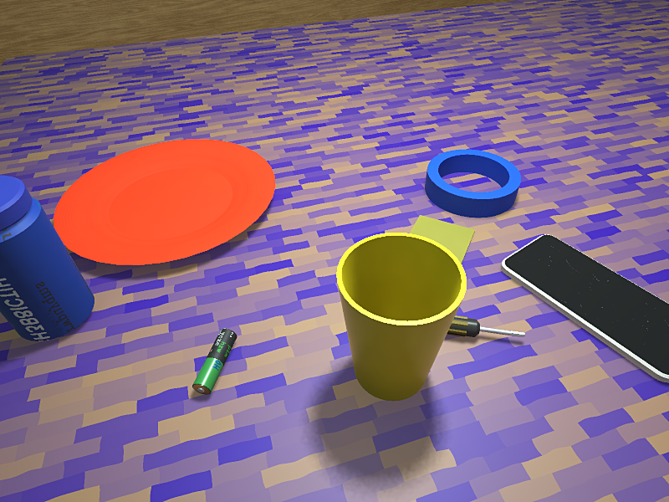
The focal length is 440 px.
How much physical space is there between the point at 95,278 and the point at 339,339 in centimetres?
23.8

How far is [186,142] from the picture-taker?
566 mm

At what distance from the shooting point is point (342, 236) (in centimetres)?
44.7

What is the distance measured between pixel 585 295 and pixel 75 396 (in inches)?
16.09

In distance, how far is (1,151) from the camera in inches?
23.27

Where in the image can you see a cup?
(398,293)

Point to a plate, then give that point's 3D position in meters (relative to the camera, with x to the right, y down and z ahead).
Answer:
(164, 202), at (-0.189, -0.054, 0.491)

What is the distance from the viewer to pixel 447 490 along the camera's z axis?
0.27 m

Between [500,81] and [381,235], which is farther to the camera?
[500,81]

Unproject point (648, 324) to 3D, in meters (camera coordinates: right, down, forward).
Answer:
(0.247, 0.058, 0.348)

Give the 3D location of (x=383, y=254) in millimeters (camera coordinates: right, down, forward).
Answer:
(33, 3, 300)

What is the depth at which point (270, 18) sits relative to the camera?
2.45 meters

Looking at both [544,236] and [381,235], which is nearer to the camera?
[381,235]

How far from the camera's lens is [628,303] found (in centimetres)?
36.4

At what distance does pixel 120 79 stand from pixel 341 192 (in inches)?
20.32

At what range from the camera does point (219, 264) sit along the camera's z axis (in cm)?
42.1

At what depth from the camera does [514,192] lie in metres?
0.46

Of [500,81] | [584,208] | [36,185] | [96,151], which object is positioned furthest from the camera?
[500,81]

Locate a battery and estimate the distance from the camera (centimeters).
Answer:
[214,361], 32.5 centimeters

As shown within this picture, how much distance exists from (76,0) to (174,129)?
1.95 m
